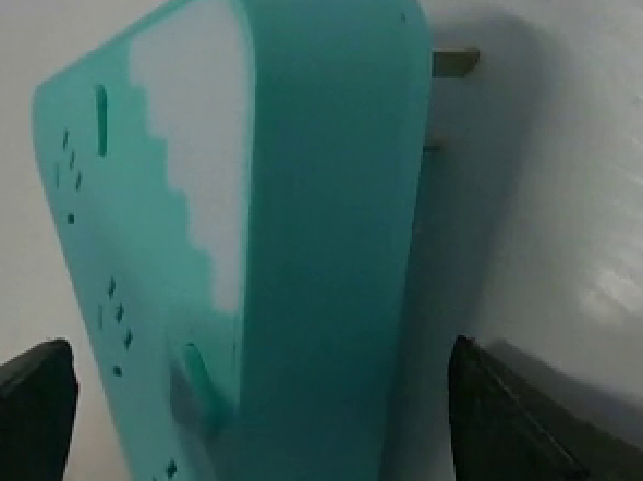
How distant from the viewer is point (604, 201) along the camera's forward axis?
13.1 cm

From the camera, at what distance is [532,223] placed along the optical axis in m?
0.141

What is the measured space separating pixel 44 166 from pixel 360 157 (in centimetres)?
12.2

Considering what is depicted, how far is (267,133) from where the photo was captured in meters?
0.117

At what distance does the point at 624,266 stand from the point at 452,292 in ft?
0.112

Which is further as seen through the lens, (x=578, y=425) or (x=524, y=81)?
(x=524, y=81)

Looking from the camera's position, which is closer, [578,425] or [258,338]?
[578,425]

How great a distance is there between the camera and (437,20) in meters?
0.157

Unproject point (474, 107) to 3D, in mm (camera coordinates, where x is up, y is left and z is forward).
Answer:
(23, -26, 150)

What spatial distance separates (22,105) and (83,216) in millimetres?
146

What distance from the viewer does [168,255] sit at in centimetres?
14.6

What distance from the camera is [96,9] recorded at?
26.6 centimetres

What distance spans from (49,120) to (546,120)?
124mm

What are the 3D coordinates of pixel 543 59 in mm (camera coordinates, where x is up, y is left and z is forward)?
(29, -36, 139)

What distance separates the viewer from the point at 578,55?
0.134 metres

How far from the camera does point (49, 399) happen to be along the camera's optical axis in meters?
0.131

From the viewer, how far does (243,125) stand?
0.119 metres

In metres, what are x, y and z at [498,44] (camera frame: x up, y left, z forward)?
(0.033, -0.030, 0.146)

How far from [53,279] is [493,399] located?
0.702 ft

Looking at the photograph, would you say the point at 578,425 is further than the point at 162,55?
No

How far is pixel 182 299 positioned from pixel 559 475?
7.5cm
